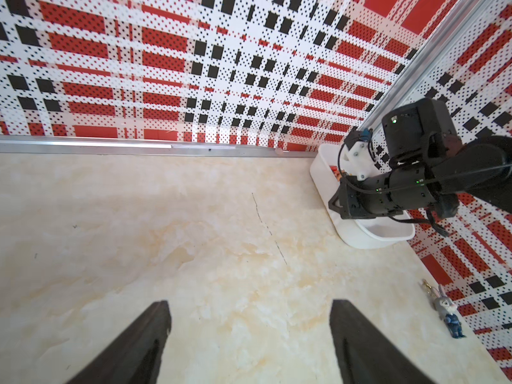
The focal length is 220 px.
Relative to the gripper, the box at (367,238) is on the right.
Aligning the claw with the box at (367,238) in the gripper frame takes 8.9 inches right and 6.9 inches down.
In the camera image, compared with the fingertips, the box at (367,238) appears higher.
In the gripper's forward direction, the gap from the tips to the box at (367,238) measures 10.5 inches.
